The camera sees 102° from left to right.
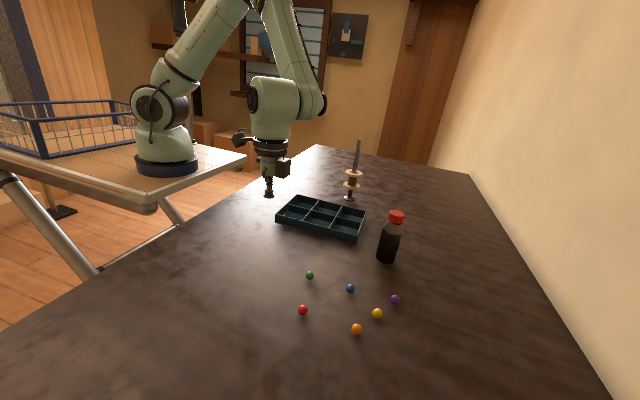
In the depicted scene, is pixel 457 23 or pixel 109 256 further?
pixel 457 23

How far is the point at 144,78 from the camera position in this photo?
12.092 ft

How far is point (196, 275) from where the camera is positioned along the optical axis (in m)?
0.534

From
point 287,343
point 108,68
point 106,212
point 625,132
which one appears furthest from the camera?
point 108,68

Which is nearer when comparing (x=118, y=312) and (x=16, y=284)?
(x=118, y=312)

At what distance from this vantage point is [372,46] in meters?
3.217

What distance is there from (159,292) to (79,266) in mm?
698

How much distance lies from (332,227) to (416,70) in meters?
2.943

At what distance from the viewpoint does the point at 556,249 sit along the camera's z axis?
0.612m

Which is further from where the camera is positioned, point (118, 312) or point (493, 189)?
point (493, 189)

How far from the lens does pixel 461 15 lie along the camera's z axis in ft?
8.839

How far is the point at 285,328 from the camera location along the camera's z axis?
448 millimetres

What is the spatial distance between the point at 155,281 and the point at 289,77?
0.476 metres

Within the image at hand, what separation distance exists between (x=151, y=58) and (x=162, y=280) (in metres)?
4.391

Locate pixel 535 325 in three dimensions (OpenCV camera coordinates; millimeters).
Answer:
(428, 249, 519)

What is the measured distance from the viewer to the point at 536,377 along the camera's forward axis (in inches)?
16.59

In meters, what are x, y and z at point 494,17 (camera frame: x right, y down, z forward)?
(1.163, -1.217, 1.744)

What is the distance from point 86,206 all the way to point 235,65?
8.764 feet

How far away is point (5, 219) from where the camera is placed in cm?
195.0

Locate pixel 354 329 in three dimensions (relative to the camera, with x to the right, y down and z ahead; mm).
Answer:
(59, 220, 445)

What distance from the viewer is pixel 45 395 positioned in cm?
32.5

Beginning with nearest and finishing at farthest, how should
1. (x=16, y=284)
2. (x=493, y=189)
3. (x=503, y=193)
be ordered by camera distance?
(x=503, y=193) < (x=493, y=189) < (x=16, y=284)

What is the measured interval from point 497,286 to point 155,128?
3.183 feet
